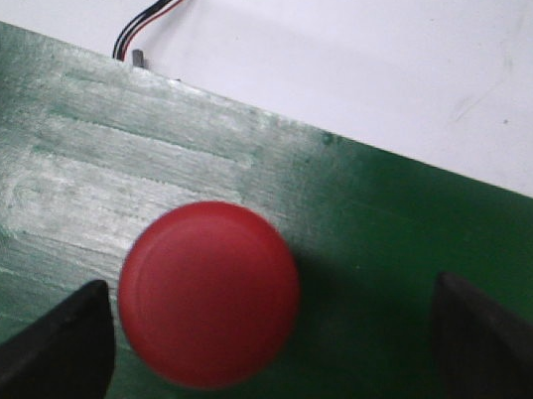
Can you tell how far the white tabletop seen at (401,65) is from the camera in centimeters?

27.0 cm.

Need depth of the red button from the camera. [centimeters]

11.0 cm.

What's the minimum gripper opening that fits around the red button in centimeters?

4.1 cm.

